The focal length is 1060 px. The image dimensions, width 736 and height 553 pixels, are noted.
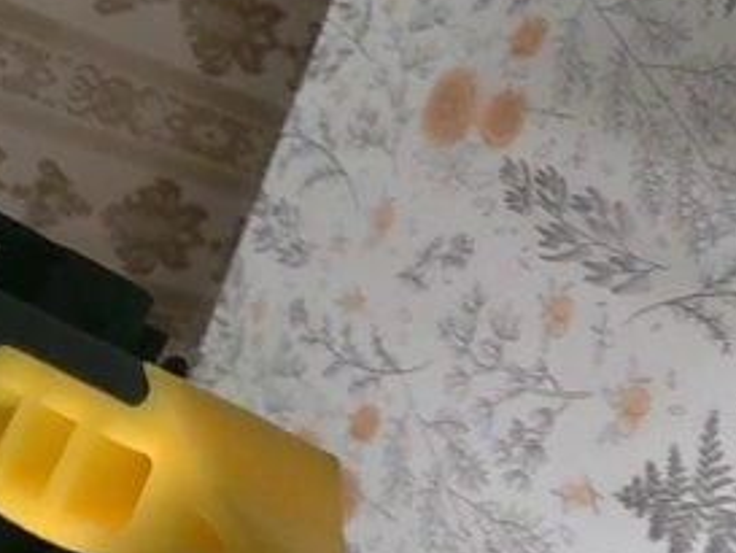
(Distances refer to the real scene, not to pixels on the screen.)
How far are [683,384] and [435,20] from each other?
25.6 cm

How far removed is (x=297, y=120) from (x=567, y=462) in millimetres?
303

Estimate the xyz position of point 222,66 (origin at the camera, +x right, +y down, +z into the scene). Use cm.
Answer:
(-9.2, -13.5, 70.3)

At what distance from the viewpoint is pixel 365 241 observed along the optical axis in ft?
1.850

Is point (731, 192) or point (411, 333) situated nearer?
point (731, 192)

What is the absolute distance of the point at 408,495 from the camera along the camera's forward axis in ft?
1.620

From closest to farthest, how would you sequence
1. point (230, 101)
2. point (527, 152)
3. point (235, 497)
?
1. point (235, 497)
2. point (527, 152)
3. point (230, 101)

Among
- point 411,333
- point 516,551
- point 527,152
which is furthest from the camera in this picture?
point 411,333

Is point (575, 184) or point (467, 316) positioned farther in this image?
point (467, 316)

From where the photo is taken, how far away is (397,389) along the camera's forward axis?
51.6cm

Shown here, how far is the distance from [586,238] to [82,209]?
370 mm

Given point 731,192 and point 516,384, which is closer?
point 731,192

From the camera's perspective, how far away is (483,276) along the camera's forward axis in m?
0.485

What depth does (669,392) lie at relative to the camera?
38.9cm

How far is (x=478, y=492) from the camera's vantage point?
0.458 meters

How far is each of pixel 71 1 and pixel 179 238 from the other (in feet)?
0.549

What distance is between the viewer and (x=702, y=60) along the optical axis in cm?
41.1

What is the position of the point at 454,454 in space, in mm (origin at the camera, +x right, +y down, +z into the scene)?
(40, 81, 474)

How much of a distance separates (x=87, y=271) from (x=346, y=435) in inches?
14.36

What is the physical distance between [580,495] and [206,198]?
0.398 metres

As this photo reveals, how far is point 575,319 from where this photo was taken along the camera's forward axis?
435mm

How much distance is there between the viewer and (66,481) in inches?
5.38

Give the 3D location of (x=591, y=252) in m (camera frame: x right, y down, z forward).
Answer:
(0.094, -0.010, 0.436)
